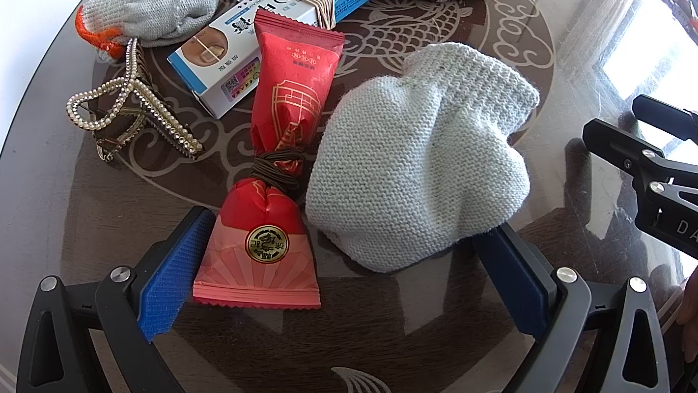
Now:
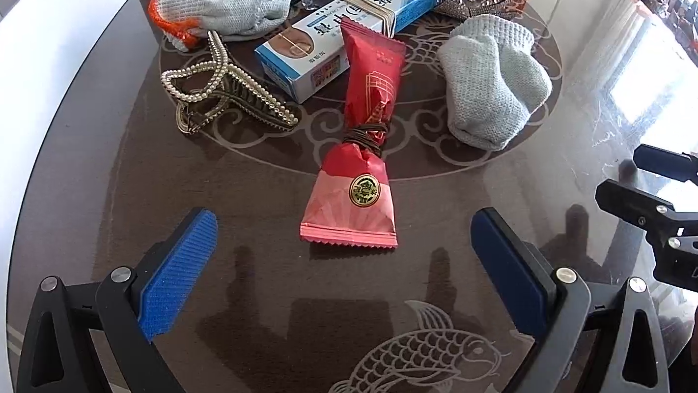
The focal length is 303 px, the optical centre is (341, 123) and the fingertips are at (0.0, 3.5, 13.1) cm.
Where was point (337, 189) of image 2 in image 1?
[230, 245]
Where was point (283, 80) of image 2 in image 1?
[193, 94]
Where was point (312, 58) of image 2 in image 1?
[223, 65]
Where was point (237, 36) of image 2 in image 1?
[162, 40]
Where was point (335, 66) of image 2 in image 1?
[255, 71]
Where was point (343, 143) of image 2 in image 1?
[244, 180]
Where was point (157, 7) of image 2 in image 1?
[83, 18]
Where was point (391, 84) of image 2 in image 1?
[310, 95]
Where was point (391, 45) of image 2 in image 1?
[320, 40]
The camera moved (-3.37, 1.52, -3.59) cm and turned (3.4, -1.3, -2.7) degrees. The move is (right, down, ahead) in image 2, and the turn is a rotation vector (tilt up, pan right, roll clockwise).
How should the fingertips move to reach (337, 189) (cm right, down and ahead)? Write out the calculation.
Same point in image 1: (230, 245)
Lens distortion: too large to triangulate
Depth ≈ 12.1 cm
Right of the camera = (x - centre x) × depth / focal length = (337 - 341) × 12.1 / 303 = -0.2 cm
Down from the camera = (y - centre y) × depth / focal length = (189 - 123) × 12.1 / 303 = 2.6 cm
Offset = (right, down, depth) - fingertips = (-0.2, 2.6, 12.1) - (0.0, 3.5, 13.1) = (-0.2, -0.9, -1.0) cm
Between the fingers? maybe
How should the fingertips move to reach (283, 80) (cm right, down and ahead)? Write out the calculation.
Same point in image 1: (193, 94)
Lens distortion: too large to triangulate
Depth ≈ 17.0 cm
Right of the camera = (x - centre x) × depth / focal length = (283 - 341) × 17.0 / 303 = -3.3 cm
Down from the camera = (y - centre y) × depth / focal length = (80 - 123) × 17.0 / 303 = -2.4 cm
Offset = (right, down, depth) - fingertips = (-3.3, -2.4, 17.0) - (0.0, 3.5, 13.1) = (-3.3, -5.9, 3.9) cm
Between the fingers? no
